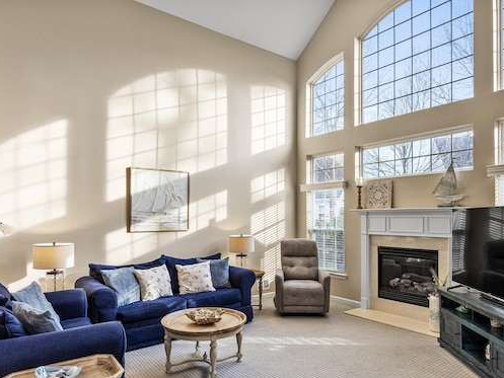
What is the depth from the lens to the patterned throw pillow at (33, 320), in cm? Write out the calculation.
Edges: (12, 312), (62, 328)
Physical span across the view: about 35.2 cm
Span in pixels = sqrt((62 - 12)^2 + (328 - 312)^2) = 52 px
Focal length: about 360 px
Depth = focal length * physical span / span in pixels = 360 * 35.2 / 52 = 243.7 cm
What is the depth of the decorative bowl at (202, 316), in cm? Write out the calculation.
Edges: (185, 313), (223, 313)
Physical span across the view: about 35.5 cm
Span in pixels = 223 - 185 = 38 px
Depth = focal length * physical span / span in pixels = 360 * 35.5 / 38 = 336.3 cm
